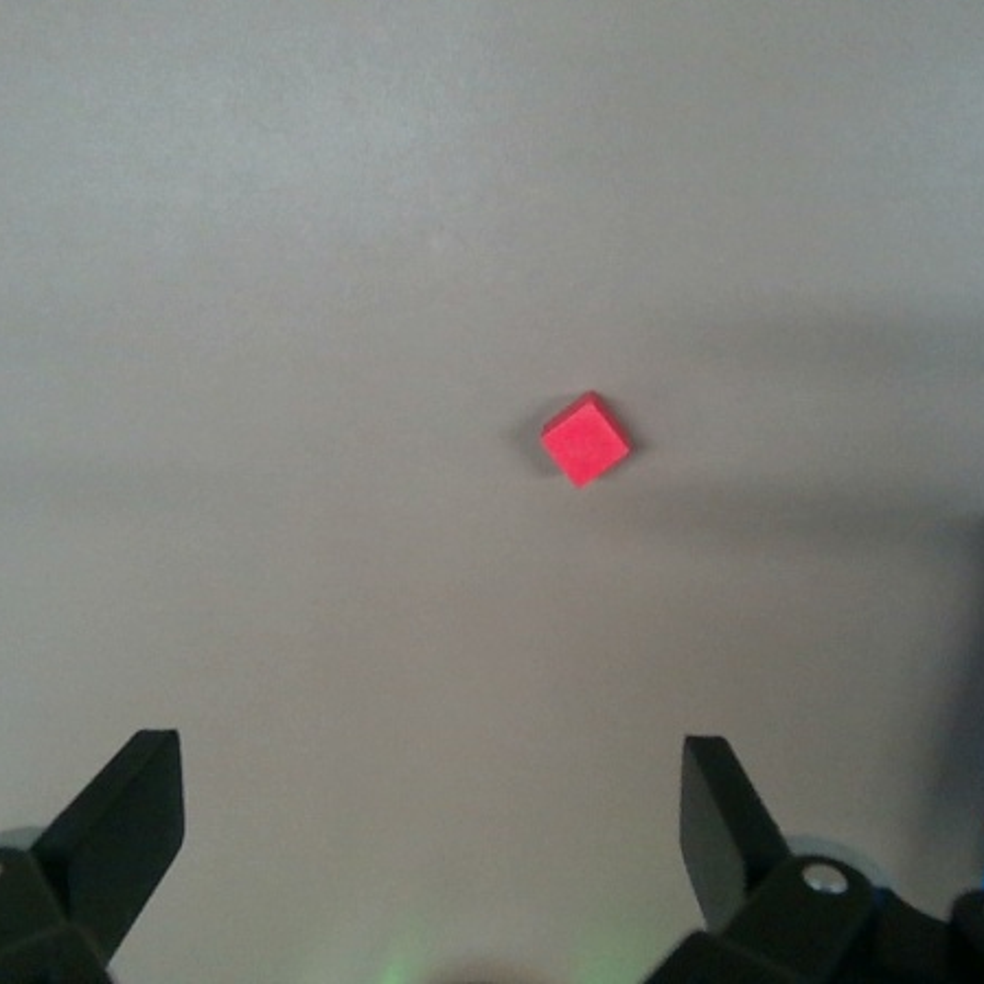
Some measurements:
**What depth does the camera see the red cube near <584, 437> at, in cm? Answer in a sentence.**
Relative to the camera, the red cube near <584, 437> sits at a depth of 44.8 centimeters.

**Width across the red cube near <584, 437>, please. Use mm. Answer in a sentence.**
Width-wise, the red cube near <584, 437> comes in at 37 millimeters.

